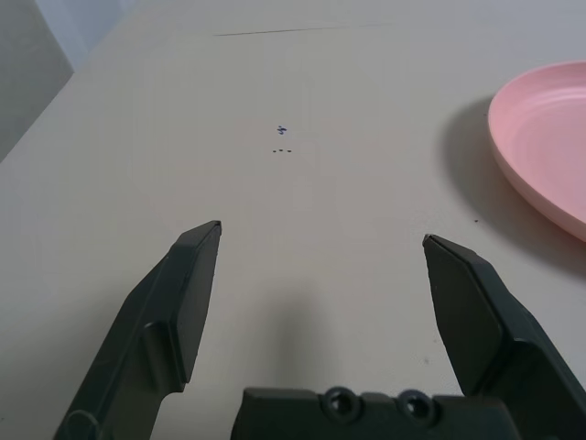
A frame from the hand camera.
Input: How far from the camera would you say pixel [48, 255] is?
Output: approx. 21.0 centimetres
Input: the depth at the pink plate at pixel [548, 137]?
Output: approx. 23.3 centimetres
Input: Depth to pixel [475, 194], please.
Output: approx. 21.4 centimetres
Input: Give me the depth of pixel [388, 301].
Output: approx. 17.7 centimetres
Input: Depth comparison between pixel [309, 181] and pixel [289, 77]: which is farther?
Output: pixel [289, 77]
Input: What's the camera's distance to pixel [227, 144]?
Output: approx. 26.0 centimetres
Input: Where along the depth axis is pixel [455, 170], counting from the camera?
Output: approx. 22.6 centimetres
